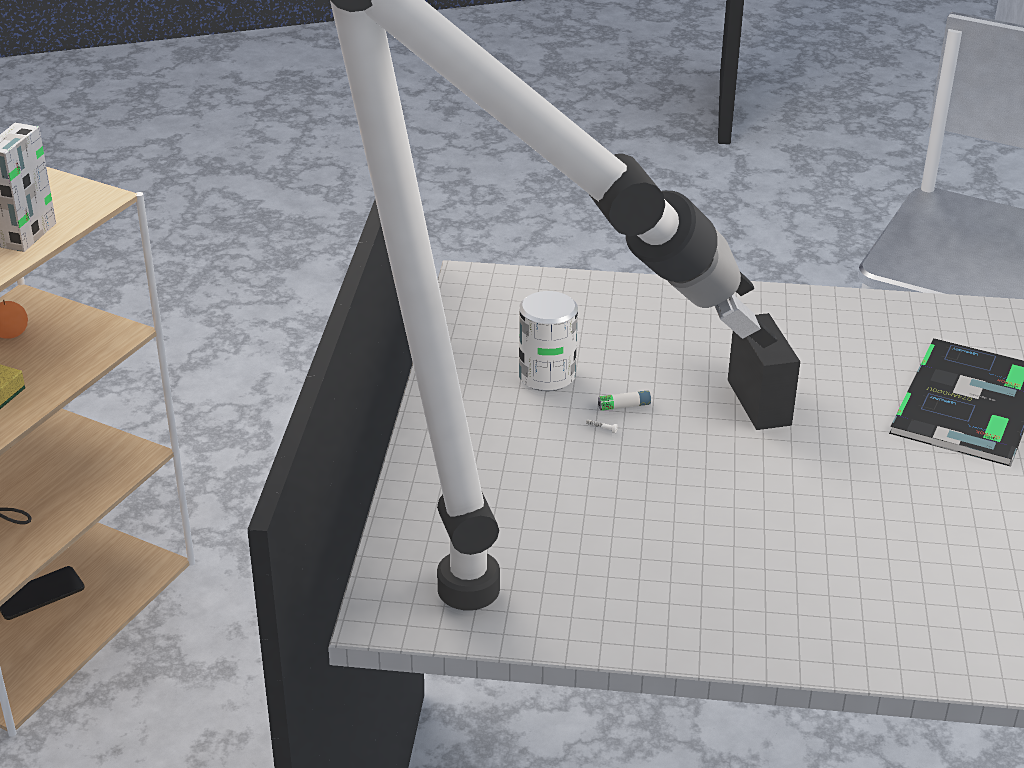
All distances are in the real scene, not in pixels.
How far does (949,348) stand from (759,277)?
1.909 metres

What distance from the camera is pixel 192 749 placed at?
2767mm

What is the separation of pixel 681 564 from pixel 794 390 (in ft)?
1.008

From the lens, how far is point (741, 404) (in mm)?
2053

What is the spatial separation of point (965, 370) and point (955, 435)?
14.7 cm

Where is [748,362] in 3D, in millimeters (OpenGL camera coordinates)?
(293, 27, -2007)

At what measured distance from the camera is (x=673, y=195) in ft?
4.828

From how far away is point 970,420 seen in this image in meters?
2.010

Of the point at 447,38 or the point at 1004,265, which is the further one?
the point at 1004,265

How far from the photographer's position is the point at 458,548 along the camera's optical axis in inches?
66.49

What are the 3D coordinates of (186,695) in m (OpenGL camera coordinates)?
(-0.576, -0.551, -2.869)

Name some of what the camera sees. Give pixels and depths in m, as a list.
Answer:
- box (765, 377): 1.964 m
- battery (624, 400): 2.035 m

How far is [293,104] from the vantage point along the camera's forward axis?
4.818m

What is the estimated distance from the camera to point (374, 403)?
215.2cm

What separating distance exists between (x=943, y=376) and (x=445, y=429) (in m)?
0.788

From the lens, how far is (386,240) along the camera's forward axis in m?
1.482

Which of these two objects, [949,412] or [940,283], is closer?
[949,412]

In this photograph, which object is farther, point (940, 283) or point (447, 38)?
point (940, 283)
